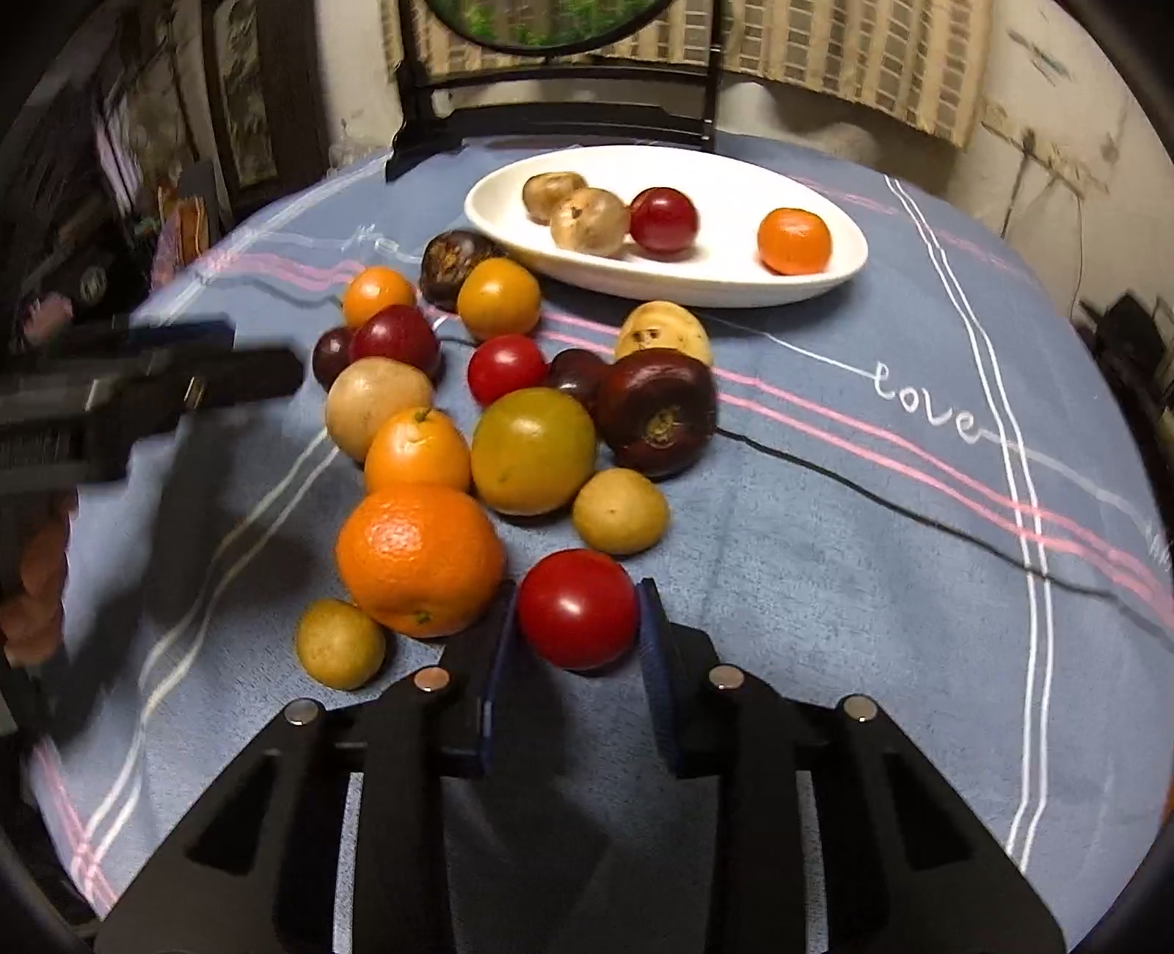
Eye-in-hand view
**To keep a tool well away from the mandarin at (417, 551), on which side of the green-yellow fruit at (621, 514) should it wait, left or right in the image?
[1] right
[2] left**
1

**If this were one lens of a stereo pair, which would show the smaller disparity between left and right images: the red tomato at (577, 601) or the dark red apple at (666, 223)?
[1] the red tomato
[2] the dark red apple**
2

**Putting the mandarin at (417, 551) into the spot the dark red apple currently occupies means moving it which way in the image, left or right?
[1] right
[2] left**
1

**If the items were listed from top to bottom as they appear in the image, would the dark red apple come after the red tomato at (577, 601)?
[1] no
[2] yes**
1

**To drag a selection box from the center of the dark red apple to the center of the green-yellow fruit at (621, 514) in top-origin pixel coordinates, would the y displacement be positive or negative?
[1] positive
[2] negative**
1

